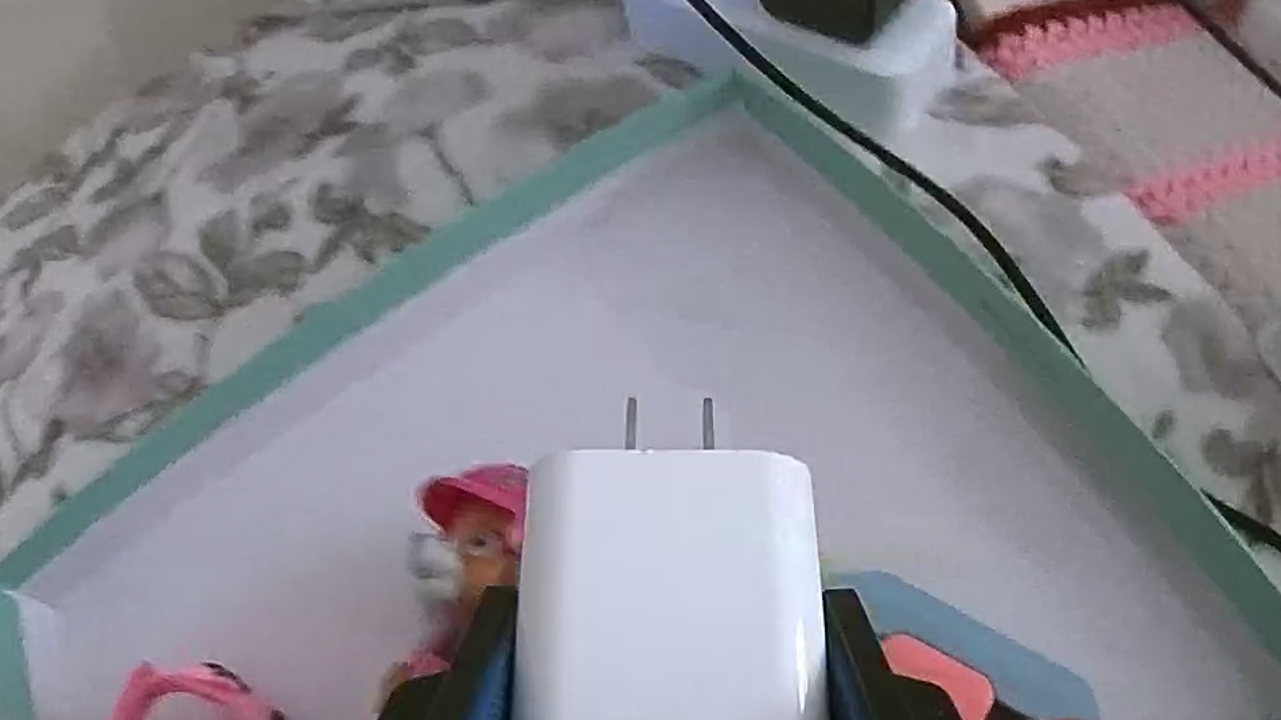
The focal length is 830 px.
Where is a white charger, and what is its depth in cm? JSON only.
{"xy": [670, 582], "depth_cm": 10.5}
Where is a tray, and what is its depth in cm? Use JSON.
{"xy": [708, 248], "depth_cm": 23.2}
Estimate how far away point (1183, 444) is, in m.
0.179
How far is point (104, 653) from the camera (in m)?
0.206
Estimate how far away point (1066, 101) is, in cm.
25.5
